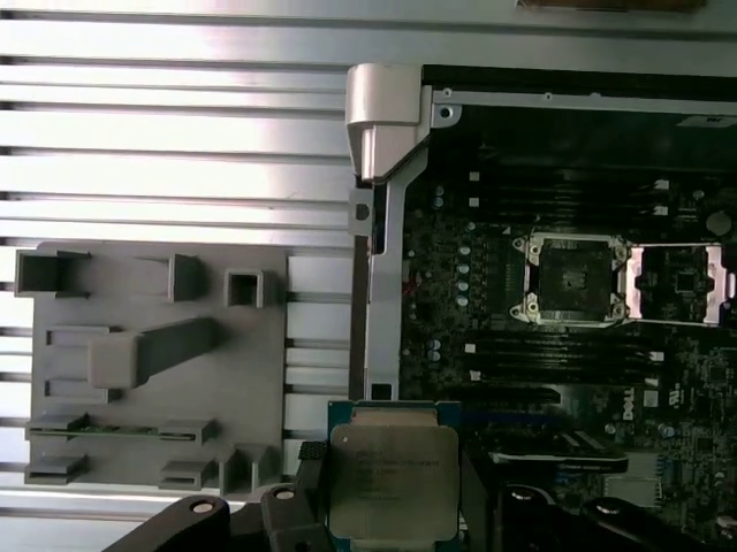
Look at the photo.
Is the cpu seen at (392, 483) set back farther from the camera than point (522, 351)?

No

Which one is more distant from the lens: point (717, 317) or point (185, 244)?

point (185, 244)

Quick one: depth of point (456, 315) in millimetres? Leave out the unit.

372

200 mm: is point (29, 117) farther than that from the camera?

Yes

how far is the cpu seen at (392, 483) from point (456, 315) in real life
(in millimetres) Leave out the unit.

235

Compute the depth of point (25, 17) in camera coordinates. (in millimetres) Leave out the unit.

401

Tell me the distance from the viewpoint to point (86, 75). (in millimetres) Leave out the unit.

398

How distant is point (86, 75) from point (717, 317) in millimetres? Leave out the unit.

546

